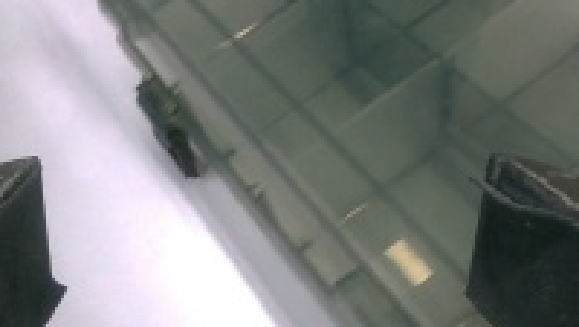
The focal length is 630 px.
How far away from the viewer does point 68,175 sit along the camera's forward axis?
0.802 feet

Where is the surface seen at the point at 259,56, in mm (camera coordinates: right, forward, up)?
(-11, 209, 35)

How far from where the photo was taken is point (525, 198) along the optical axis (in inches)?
3.75

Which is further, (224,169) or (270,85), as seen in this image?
(270,85)

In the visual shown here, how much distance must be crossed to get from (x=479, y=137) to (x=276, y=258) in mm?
75

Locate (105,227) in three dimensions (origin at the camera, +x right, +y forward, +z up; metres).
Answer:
(-0.068, 0.226, -0.024)

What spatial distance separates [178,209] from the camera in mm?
223

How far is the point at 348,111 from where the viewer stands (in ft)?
0.75

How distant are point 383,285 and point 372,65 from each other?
0.11m

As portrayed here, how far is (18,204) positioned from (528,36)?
0.16 m

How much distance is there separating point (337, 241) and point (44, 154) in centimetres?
14.9

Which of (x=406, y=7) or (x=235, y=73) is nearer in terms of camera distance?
(x=235, y=73)

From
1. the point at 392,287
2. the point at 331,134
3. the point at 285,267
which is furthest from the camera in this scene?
the point at 285,267

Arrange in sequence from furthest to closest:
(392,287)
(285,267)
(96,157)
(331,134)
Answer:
(96,157) → (285,267) → (331,134) → (392,287)

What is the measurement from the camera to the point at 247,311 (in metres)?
0.20

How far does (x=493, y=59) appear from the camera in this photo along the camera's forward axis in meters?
0.20

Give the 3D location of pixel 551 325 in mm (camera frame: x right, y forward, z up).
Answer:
(36, 90, -23)

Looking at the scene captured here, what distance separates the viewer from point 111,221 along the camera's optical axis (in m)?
0.23

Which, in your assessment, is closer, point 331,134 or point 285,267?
point 331,134

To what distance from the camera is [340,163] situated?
0.609 feet

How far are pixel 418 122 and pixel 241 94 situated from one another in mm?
59

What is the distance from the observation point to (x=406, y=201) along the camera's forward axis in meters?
0.20

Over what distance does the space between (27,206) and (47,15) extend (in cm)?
24.2
